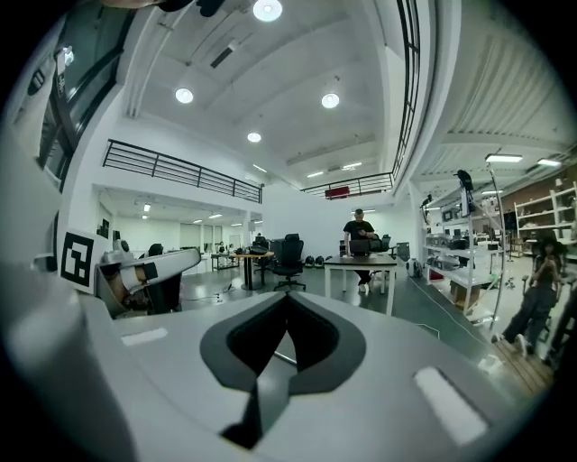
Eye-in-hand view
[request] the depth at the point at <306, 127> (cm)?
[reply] 539
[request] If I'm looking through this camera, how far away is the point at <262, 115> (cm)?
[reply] 468
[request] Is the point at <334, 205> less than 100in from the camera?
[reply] No
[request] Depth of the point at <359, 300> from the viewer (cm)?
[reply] 186
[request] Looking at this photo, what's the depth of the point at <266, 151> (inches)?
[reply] 277
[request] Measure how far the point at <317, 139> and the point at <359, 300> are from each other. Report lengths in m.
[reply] 7.00
